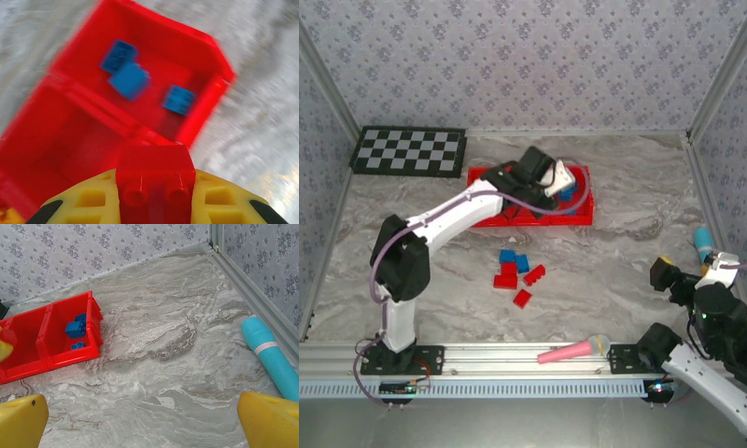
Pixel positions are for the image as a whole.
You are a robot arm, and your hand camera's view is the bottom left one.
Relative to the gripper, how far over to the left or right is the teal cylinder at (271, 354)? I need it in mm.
right 213 millimeters

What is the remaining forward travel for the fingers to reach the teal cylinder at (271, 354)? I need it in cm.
19.5 centimeters

